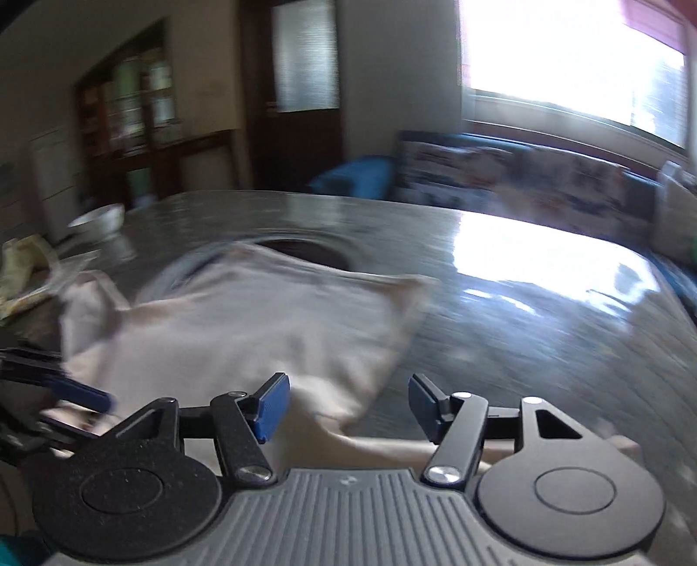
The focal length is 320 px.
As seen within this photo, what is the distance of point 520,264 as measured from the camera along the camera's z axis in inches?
15.01

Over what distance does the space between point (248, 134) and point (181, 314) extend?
233.7cm

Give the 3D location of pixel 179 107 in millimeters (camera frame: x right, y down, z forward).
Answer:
(-1500, -1739, 2203)

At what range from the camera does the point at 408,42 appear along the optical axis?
1.44 meters

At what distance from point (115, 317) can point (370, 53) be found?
2.04 metres

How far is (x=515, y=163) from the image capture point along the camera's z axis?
1427mm

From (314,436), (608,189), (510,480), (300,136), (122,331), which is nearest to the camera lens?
(510,480)

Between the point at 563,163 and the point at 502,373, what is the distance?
65.81 inches

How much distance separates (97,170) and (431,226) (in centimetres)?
466.4

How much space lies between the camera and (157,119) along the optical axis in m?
2.52

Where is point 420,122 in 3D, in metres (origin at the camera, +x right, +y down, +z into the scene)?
(0.436, -1.094, 1.709)

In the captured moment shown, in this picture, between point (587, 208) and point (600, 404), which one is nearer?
point (600, 404)

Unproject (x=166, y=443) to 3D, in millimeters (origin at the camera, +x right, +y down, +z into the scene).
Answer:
(-43, 33, 62)

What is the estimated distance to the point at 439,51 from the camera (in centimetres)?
142.1

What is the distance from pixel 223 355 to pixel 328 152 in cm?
224.3

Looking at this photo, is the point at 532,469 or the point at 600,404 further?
the point at 600,404

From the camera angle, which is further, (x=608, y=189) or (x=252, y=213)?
(x=608, y=189)

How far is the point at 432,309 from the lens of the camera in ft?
1.02

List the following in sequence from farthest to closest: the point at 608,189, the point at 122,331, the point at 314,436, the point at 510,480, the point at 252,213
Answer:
1. the point at 608,189
2. the point at 252,213
3. the point at 122,331
4. the point at 314,436
5. the point at 510,480

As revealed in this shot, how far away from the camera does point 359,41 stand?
1.53 meters

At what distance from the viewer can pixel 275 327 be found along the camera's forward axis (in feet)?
0.96

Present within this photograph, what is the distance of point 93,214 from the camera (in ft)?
1.92

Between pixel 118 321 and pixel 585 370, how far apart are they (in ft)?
1.50
